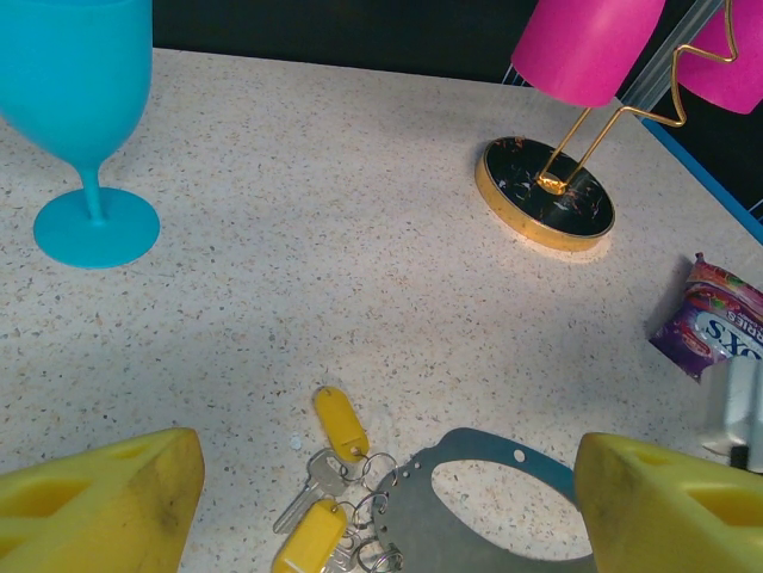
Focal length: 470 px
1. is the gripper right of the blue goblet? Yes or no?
Yes.
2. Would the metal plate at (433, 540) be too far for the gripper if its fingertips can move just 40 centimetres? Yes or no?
No.
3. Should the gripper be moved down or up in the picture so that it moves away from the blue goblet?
Down.
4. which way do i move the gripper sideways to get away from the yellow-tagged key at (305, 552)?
Right.
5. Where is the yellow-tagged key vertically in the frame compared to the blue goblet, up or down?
Down.
